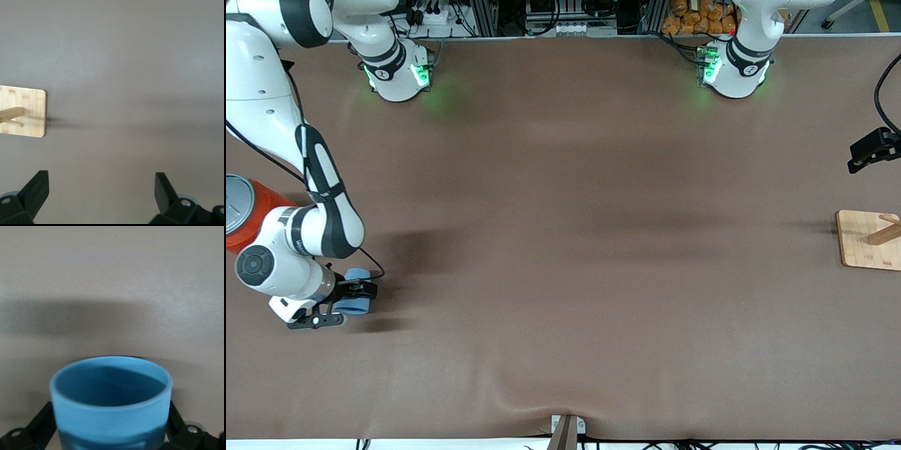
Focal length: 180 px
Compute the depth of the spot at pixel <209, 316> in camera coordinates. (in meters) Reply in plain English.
I'd say 0.145 metres.
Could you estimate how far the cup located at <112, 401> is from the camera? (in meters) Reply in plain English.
Maybe 0.159 metres.
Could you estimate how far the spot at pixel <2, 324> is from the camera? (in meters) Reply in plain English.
The spot at pixel <2, 324> sits about 0.156 metres away.
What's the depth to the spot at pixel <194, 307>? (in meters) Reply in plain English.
About 0.145 metres.
